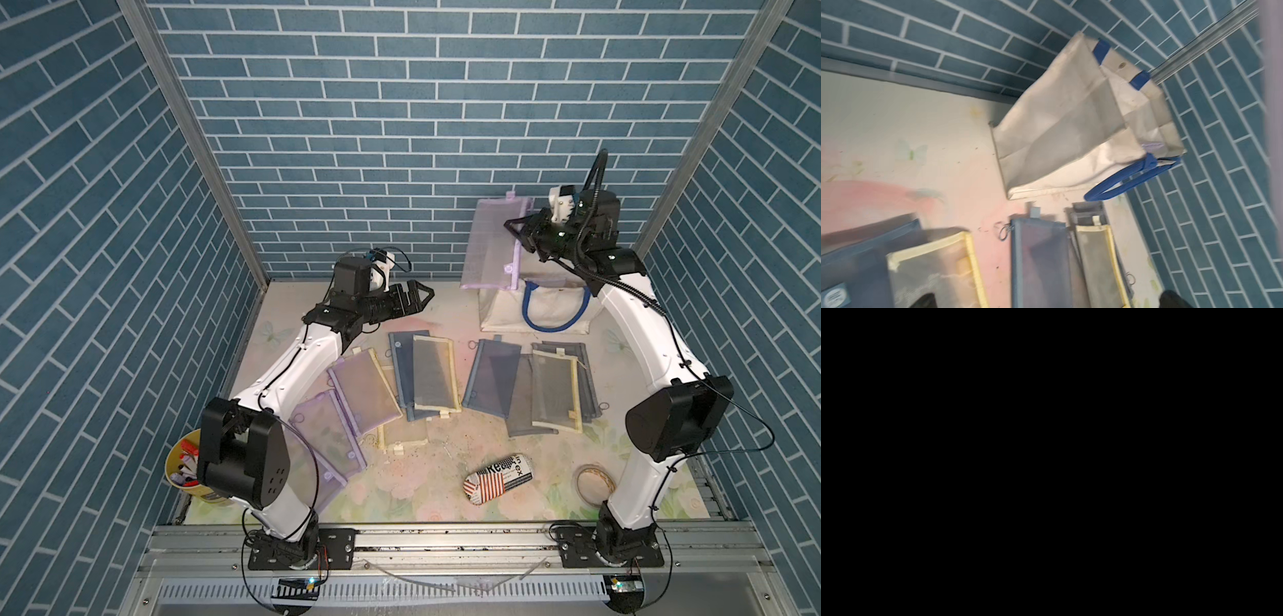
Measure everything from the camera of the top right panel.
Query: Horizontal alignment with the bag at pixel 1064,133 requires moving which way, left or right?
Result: right
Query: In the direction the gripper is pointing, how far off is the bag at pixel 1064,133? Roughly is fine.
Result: 27 cm
